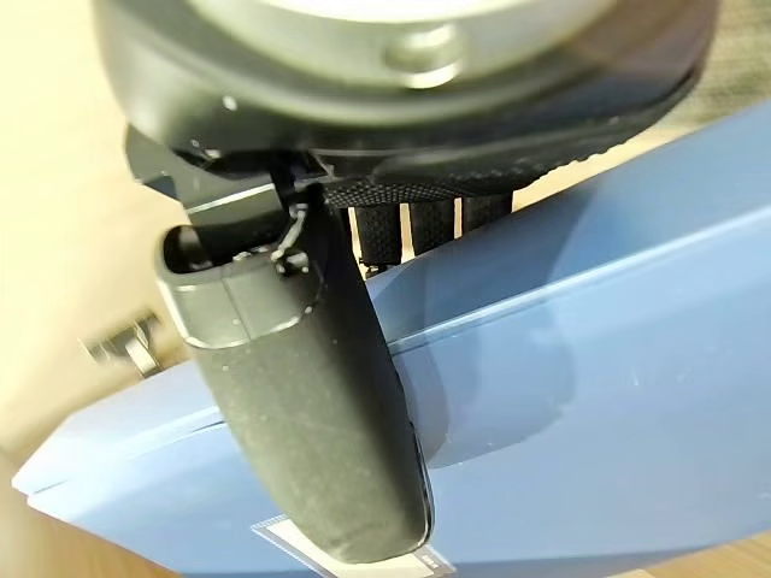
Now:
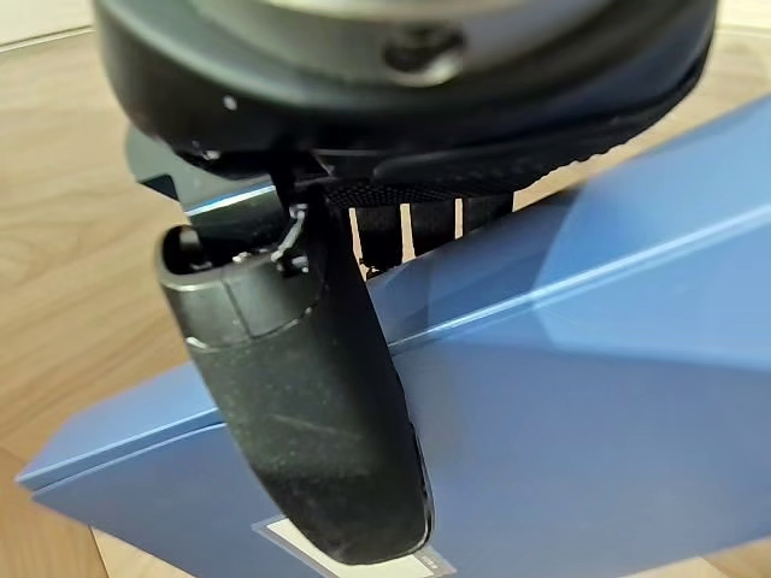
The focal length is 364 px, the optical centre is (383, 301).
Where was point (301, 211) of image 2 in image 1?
on the gripper
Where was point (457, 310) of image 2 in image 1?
moved
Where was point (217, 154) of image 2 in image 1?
on the gripper
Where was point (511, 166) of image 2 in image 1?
on the gripper
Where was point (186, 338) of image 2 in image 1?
on the gripper
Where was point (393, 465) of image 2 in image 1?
on the gripper
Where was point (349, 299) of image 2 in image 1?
on the gripper
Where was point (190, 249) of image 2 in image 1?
on the gripper
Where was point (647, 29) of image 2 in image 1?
on the gripper
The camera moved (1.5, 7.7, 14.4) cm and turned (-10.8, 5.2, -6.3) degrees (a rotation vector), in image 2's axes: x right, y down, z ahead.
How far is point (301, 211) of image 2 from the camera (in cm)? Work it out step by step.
In image 1: it moves with the camera, so can't triangulate
Estimated depth ≈ 6.0 cm
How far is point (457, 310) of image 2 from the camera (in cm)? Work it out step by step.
In image 1: it moved, so can't triangulate
Estimated depth ≈ 8.7 cm
